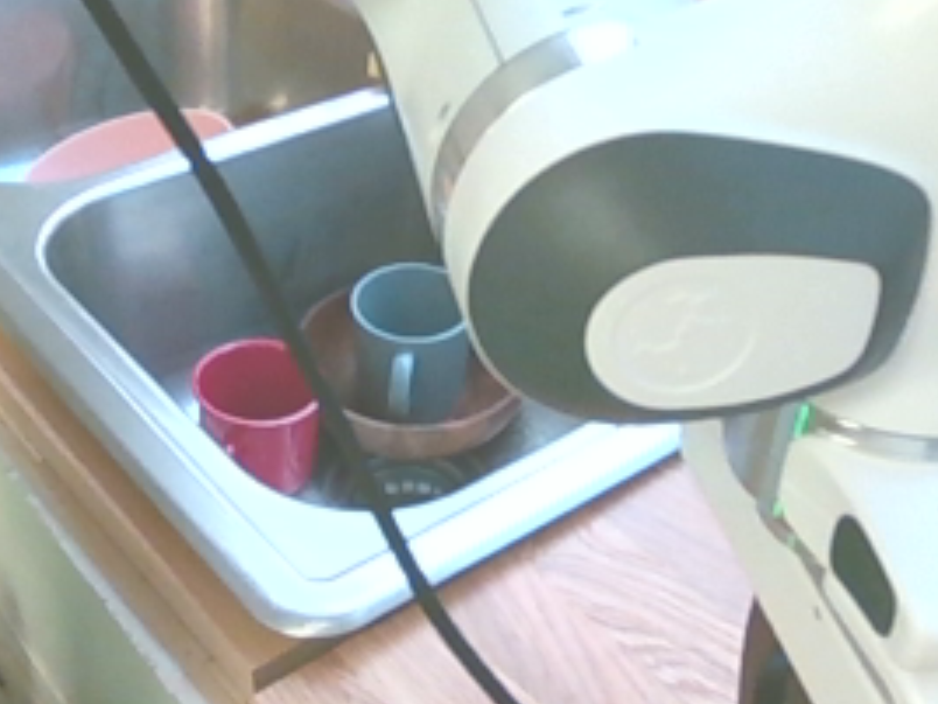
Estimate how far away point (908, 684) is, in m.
0.363
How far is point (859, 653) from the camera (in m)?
0.410
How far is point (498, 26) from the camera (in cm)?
36.0
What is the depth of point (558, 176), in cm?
30.8
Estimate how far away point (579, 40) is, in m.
0.335
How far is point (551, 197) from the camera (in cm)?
30.9
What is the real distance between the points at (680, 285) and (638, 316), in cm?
1.2
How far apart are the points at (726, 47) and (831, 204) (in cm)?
4.3
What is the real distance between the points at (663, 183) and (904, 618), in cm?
13.6
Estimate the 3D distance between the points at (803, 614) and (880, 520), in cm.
8.7
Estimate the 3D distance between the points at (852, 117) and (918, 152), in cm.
1.9
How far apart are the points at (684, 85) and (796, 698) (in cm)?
25.3
